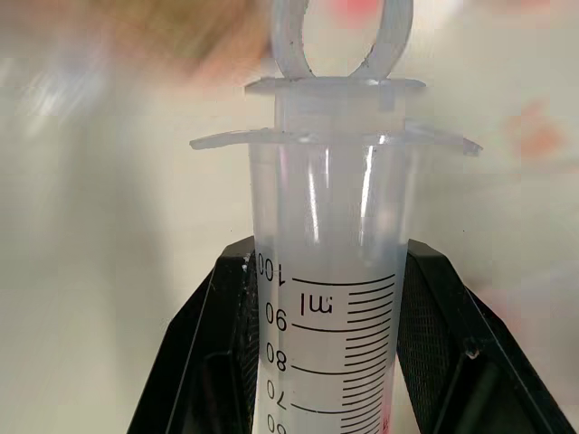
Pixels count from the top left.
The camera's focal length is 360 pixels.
[request] How big is the depth gap between the spot at pixel (208,65) and the spot at pixel (385,319)? In centimeters, please.
[reply] 20.5 centimetres
[request] How far does the camera sit from the spot at pixel (350,90)? In centimeters, please.
[reply] 6.8 centimetres
[request] What's the camera depth reading for the spot at pixel (401,242)? In centimeters, please.
[reply] 7.8 centimetres
[request] At what distance from the camera does the spot at pixel (331,211) appear? In centimeters, please.
[reply] 7.0 centimetres
[request] Give me the range from the camera to the spot at pixel (325,252). In centimeters, please.
[reply] 7.2 centimetres
[request] Measure how far the spot at pixel (401,242) and the spot at pixel (350,90) are from each other. In centimeters, please.
[reply] 3.4 centimetres
[request] How far from the camera would you say the spot at pixel (349,117) is? In centimeters, please.
[reply] 6.9 centimetres
